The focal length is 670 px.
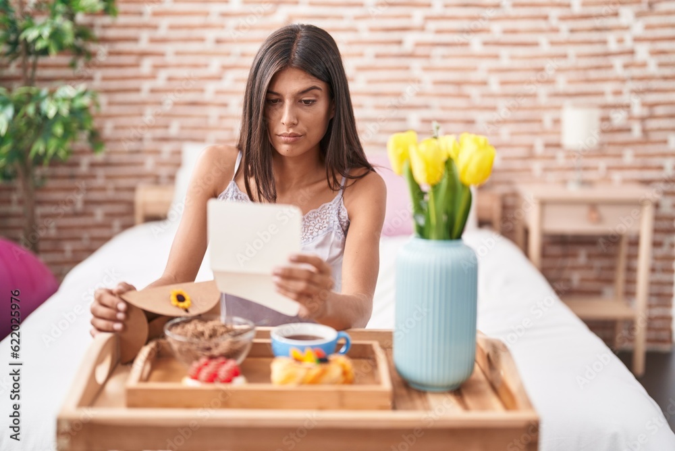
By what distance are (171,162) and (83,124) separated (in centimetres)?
53

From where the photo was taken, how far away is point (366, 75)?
3211 millimetres

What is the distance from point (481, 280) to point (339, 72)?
1.17m

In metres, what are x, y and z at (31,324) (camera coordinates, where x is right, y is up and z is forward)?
(-0.91, -0.29, 1.99)

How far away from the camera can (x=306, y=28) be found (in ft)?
4.90

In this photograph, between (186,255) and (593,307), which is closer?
(186,255)

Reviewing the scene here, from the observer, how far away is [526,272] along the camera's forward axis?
2525 millimetres

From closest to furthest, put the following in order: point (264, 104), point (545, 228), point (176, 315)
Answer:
point (176, 315) < point (264, 104) < point (545, 228)

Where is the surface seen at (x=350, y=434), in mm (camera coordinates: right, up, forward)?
(17, -266, 855)

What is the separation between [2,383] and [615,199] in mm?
2420

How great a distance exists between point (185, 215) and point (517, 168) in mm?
2119

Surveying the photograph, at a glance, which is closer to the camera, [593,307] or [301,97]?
[301,97]

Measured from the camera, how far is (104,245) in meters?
3.26

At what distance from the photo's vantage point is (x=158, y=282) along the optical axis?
140cm

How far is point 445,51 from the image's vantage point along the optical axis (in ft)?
10.5

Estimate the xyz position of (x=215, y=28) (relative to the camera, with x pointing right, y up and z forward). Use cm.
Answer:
(-58, 94, 318)

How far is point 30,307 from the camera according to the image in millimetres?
2416

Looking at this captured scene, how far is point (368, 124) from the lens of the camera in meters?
3.24

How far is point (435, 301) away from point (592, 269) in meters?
2.62

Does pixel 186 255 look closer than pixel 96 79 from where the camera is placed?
Yes

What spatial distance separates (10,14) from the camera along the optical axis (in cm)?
293

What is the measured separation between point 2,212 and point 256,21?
1.55 metres

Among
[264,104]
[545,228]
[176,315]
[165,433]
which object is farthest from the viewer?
[545,228]
